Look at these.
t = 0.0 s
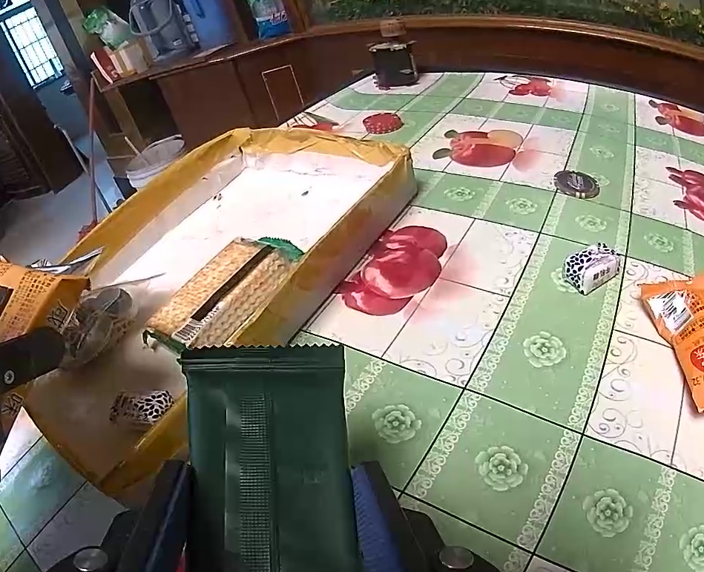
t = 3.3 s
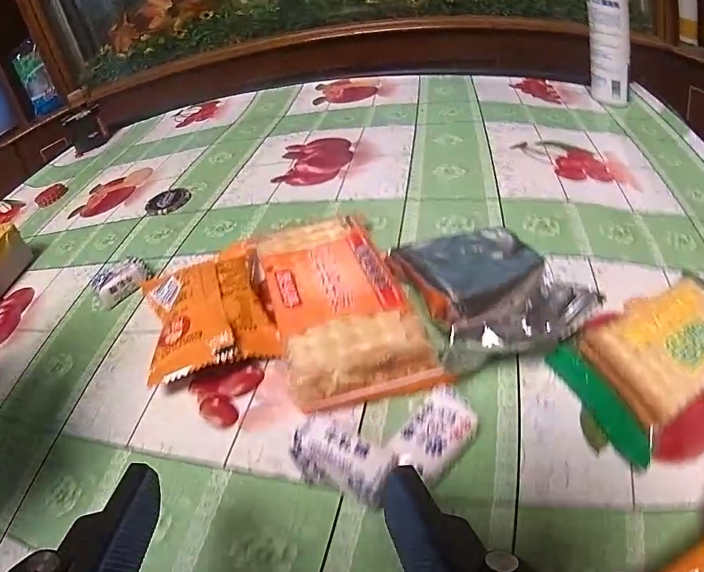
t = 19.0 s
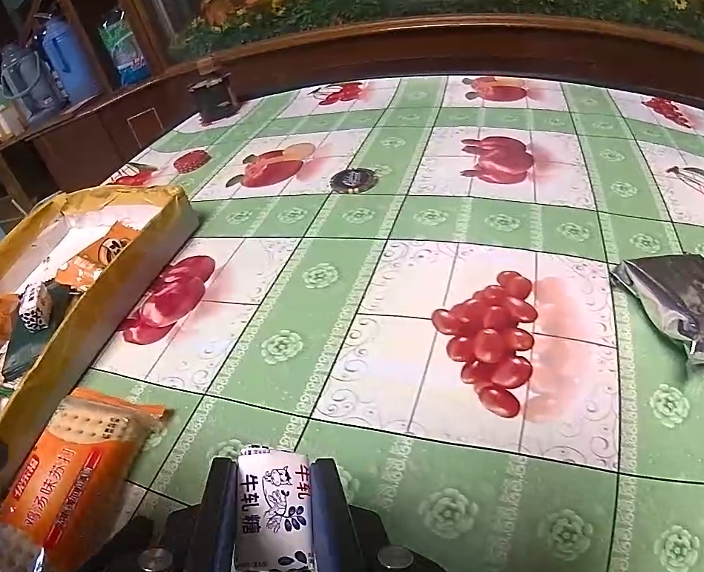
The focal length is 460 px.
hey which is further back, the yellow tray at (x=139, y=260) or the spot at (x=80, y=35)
spot at (x=80, y=35)
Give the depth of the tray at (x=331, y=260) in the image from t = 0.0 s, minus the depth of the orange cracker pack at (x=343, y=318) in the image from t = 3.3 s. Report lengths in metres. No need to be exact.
0.08
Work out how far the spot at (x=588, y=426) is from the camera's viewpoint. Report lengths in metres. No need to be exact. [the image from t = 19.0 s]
0.17
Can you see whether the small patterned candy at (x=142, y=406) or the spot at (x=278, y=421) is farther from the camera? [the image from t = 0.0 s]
small patterned candy at (x=142, y=406)
